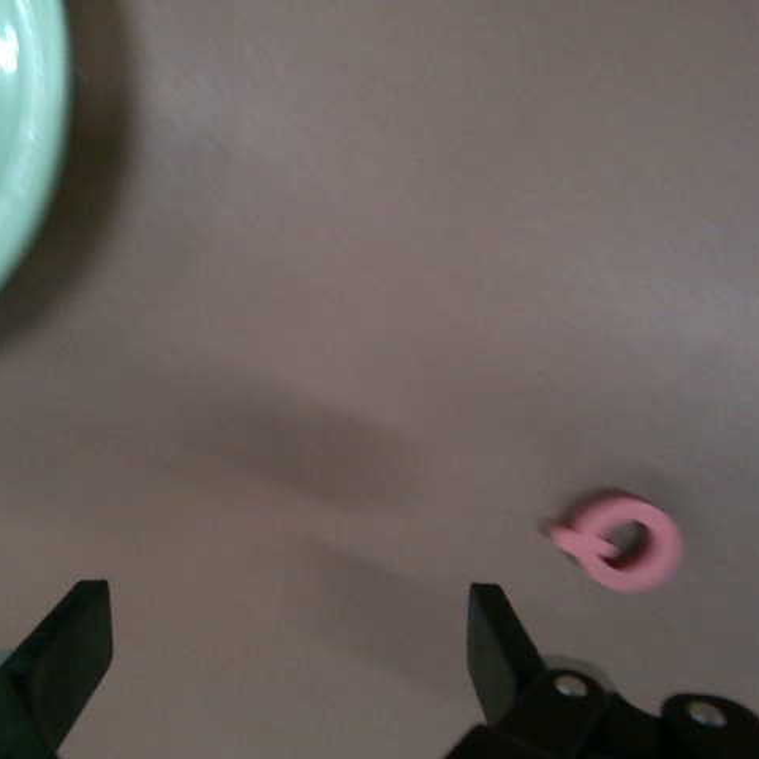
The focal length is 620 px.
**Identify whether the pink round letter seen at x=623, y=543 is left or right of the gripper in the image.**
right

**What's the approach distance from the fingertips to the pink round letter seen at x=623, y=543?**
4.7 cm

